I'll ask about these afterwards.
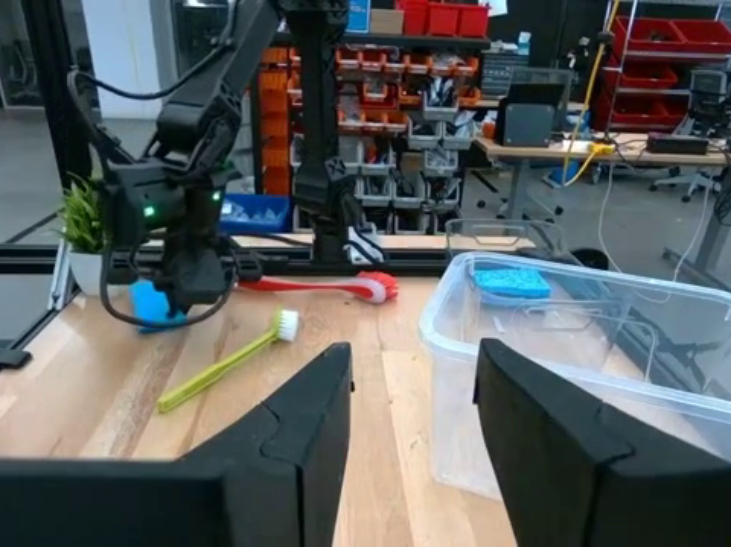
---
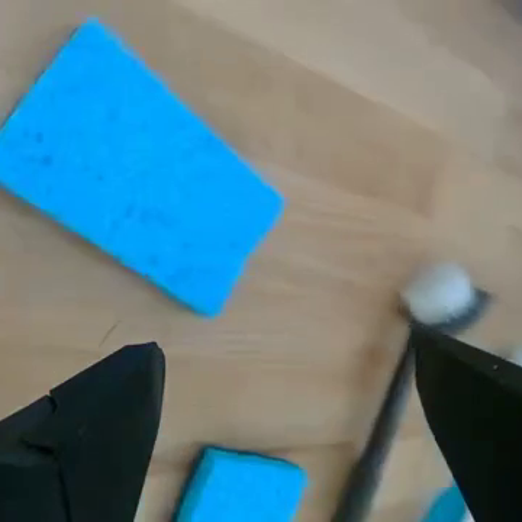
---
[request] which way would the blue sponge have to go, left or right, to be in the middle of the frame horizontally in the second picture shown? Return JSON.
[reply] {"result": "right"}
